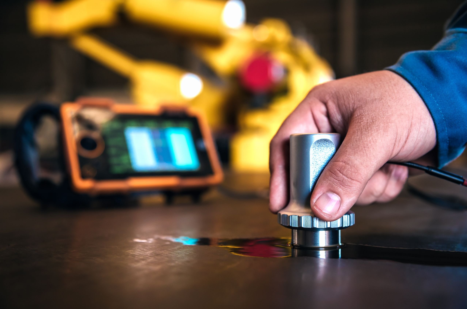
Q1. What's the grasp width for the metal probe?
A1. It's about 4.7 cm across.

Q2. Which lies at the greater depth: the orange rubber casing or the metal probe?
A2. The orange rubber casing is further away.

Q3. How much distance lies between the device screen at pixel (149, 147) and the metal probe at pixel (302, 189), point to point?
A3. 33.4 cm or so.

Q4. Give the true size of the metal probe along its longest axis.
A4. I'd guess 8.3 cm.

Q5. How far into the scene is the device screen at pixel (149, 147), counting from the camera?
A5. Depth: 70.6 cm.

